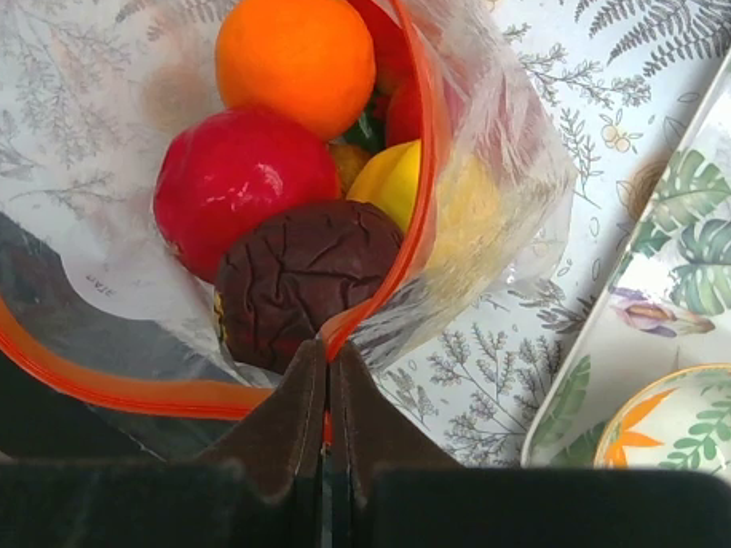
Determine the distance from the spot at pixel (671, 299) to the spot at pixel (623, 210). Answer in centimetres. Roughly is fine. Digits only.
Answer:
6
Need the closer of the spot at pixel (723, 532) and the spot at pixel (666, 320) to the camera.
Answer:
spot at pixel (723, 532)
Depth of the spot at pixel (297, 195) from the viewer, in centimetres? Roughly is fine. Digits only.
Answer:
24
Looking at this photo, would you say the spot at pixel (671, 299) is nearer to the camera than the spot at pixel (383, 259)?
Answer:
no
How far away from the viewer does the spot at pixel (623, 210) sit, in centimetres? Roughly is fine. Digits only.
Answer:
37
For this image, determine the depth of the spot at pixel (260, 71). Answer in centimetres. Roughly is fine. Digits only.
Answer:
27
